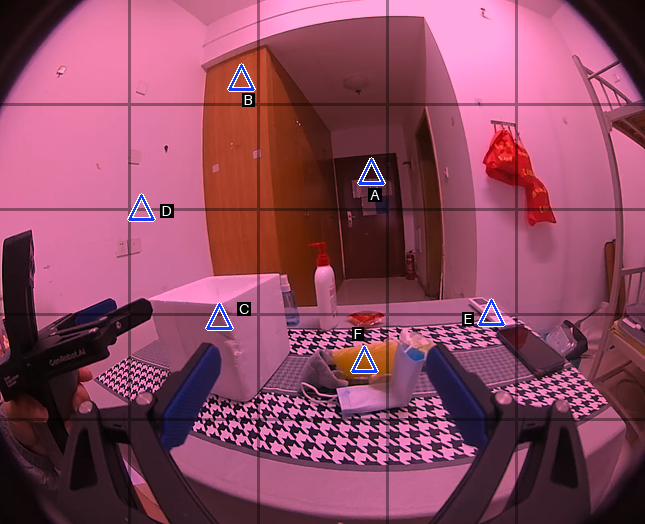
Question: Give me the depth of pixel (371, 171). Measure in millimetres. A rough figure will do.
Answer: About 3759mm

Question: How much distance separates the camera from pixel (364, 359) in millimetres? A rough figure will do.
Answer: About 322mm

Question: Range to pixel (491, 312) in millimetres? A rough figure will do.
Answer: About 480mm

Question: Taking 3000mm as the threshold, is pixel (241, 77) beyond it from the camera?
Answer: Nope

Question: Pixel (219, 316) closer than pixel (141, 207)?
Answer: Yep

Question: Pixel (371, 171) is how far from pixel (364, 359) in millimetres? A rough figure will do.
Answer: About 3953mm

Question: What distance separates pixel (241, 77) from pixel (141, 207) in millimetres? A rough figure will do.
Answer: About 1283mm

